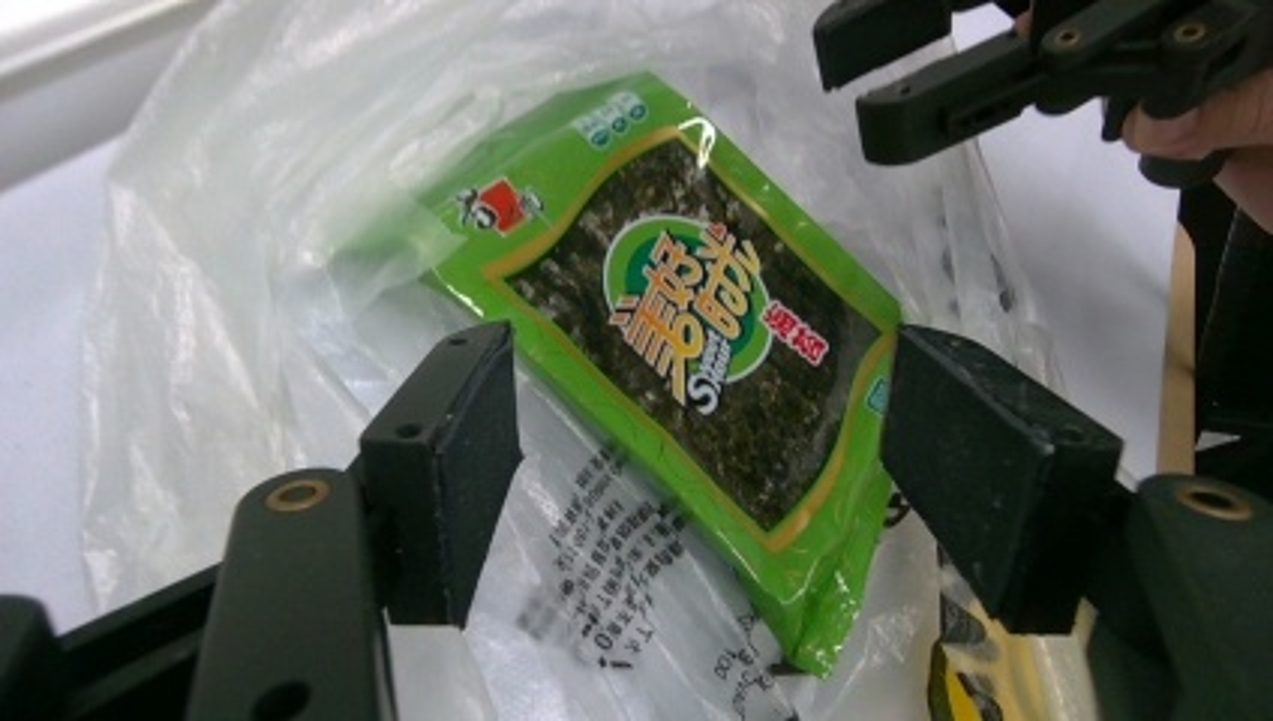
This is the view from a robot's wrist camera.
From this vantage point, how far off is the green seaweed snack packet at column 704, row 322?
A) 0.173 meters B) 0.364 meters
A) 0.173 meters
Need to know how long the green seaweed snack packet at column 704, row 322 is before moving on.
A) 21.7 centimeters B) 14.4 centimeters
B) 14.4 centimeters
